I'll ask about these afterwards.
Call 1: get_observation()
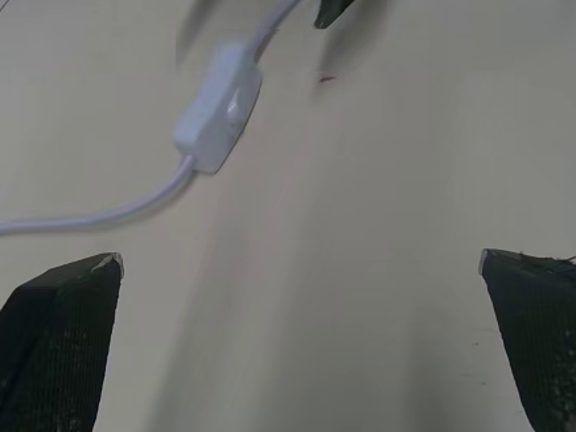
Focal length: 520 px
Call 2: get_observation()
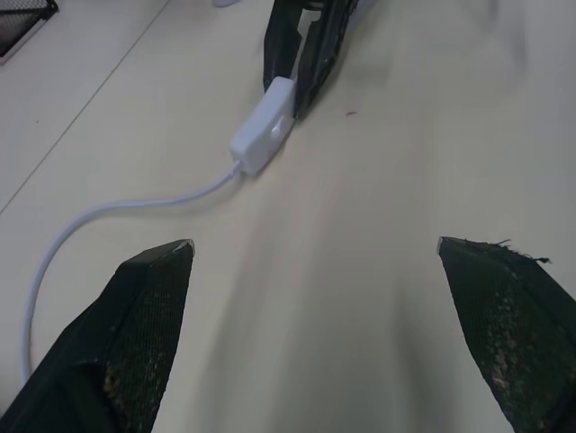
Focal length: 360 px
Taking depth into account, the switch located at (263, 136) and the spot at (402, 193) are three inches apart.
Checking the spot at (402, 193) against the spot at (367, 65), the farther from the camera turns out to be the spot at (367, 65).
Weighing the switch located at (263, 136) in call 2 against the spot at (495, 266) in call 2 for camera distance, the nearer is the spot at (495, 266) in call 2.
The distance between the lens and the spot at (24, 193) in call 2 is eleven inches.
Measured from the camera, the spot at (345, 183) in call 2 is eight inches away.
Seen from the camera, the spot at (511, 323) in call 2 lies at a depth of three inches.
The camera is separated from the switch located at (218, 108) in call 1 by eight inches.
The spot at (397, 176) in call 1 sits eight inches from the camera.
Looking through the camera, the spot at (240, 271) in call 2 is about eight inches away.
